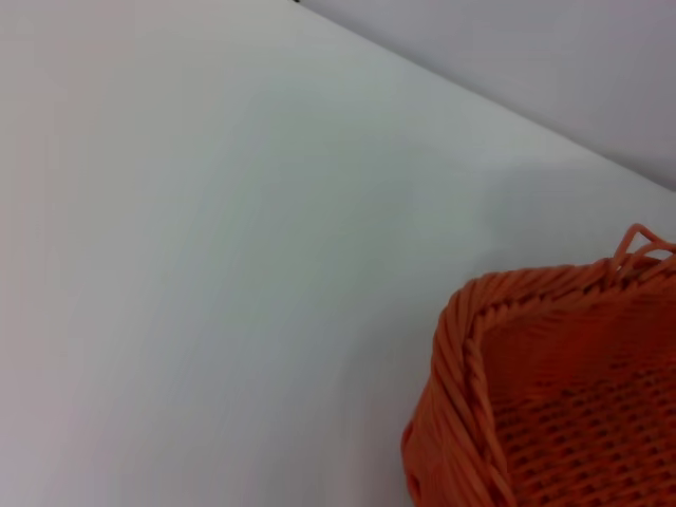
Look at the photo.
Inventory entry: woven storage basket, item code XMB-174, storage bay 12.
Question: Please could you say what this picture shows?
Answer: The picture shows part of an orange-red woven basket against a plain, pale surface.

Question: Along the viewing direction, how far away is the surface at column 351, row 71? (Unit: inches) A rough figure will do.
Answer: 14 inches

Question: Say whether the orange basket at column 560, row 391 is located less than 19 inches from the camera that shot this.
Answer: yes

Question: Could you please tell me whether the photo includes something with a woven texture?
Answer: Yes, it does.

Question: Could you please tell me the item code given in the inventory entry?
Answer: The item code is XMB-174.

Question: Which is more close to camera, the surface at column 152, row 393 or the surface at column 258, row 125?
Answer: the surface at column 152, row 393

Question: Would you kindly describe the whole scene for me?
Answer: An orange-red woven basket sits in the lower right corner, only partly in view, with a thick braided rim. The rest of the picture is mostly a plain, pale surface, with a greyish area beyond its edge at the upper right.

